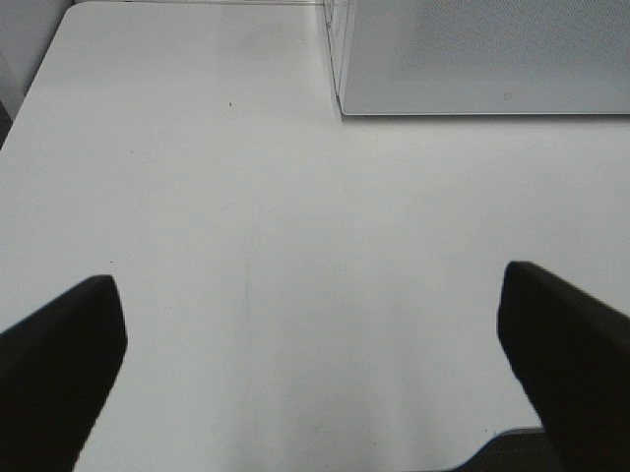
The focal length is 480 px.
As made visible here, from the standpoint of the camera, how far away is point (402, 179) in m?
0.484

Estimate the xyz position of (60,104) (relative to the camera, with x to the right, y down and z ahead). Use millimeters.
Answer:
(-279, -121, 542)

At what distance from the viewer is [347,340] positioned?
0.370 m

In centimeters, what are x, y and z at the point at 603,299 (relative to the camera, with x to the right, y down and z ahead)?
(23.7, 7.0, 40.1)

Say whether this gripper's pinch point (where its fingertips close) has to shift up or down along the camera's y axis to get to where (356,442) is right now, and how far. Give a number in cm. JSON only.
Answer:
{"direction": "down", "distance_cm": 11.8}

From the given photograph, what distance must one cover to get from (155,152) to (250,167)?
0.327 feet

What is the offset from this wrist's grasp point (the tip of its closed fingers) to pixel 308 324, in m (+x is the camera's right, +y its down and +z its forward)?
(-0.004, 0.054, 0.256)

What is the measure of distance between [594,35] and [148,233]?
1.455 feet

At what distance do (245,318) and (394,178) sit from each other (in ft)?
0.679

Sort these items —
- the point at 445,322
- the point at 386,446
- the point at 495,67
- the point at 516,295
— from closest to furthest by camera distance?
the point at 516,295
the point at 386,446
the point at 445,322
the point at 495,67

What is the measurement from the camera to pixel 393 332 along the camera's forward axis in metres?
0.376

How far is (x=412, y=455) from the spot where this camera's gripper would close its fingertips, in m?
0.244

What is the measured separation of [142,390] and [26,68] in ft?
1.433

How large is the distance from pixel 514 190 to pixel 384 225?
140 mm

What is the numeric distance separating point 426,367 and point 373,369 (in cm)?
4.0

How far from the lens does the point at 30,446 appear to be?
0.083m

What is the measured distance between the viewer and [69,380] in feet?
0.319

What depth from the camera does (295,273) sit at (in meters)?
0.407

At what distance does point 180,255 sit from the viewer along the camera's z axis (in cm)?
41.5

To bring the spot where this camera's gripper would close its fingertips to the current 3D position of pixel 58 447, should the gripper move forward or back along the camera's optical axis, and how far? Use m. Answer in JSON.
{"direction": "back", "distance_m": 0.028}

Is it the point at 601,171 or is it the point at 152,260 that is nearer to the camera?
the point at 152,260

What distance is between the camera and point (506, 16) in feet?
1.424

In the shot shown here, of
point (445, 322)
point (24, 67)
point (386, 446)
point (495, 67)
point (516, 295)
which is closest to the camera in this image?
point (516, 295)

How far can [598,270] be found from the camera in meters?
0.419

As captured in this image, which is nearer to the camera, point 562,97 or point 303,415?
point 303,415

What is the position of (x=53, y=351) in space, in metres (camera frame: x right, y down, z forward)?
(-0.048, 0.026, 0.092)

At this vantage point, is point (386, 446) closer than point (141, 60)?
Yes
